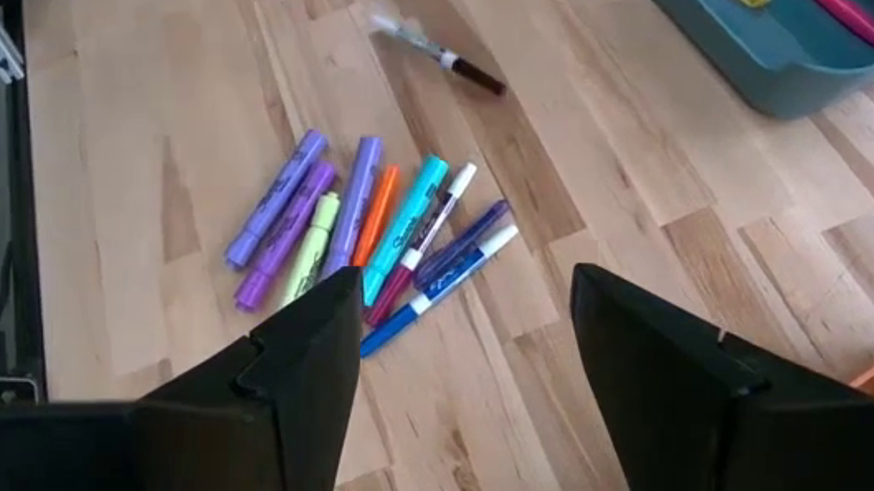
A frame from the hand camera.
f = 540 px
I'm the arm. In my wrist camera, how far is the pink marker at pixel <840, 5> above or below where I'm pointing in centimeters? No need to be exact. 5 centimetres up
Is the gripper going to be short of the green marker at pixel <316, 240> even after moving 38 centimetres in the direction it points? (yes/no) no
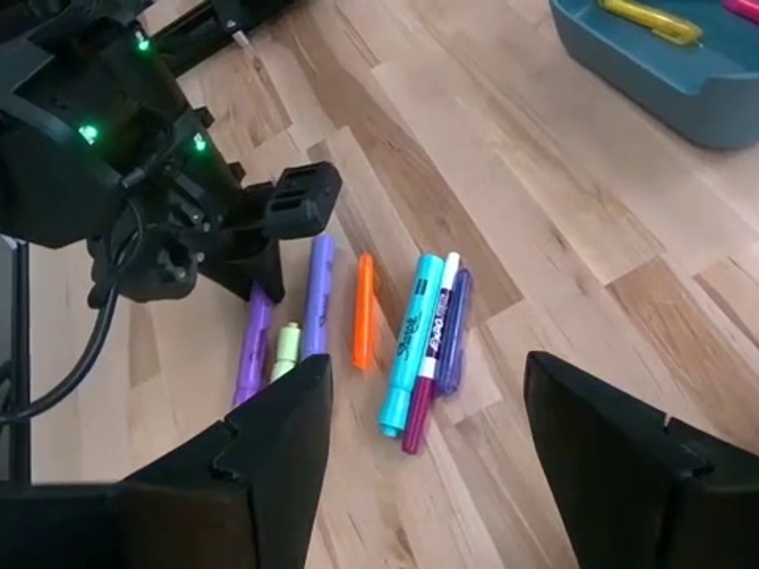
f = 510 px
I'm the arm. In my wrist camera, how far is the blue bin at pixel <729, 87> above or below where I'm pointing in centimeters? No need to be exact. 6 centimetres up
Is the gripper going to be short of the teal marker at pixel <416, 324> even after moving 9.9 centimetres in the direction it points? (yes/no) yes
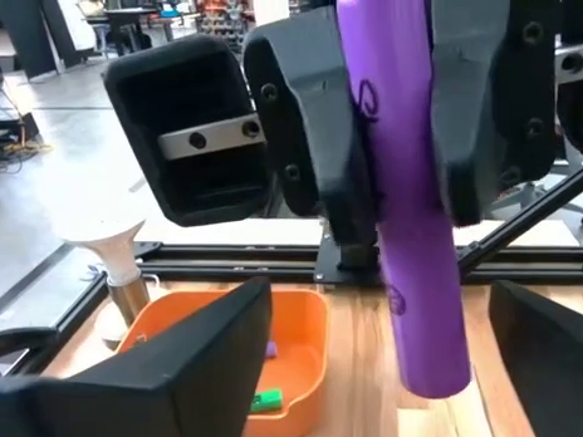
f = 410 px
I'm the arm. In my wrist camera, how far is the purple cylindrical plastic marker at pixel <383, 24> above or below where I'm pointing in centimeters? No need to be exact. 7 centimetres up
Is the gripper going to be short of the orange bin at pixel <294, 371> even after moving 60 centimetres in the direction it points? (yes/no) no
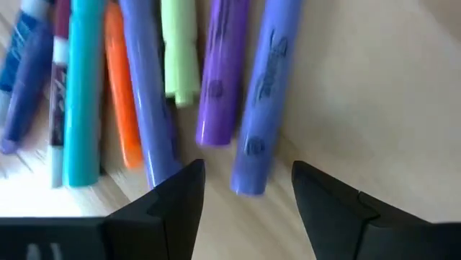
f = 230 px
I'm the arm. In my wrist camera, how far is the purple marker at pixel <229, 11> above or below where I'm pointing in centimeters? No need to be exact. 7 centimetres up
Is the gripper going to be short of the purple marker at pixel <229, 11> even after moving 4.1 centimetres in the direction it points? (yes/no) no
